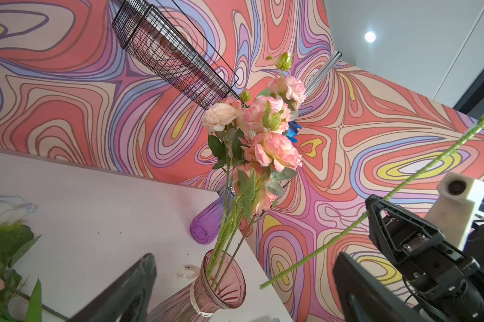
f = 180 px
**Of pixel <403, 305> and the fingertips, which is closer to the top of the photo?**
The fingertips.

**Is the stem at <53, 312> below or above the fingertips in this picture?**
Below.

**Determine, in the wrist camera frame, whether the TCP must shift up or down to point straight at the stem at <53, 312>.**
Down.

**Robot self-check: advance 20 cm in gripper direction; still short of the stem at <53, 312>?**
No.

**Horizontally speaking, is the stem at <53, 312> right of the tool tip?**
No.

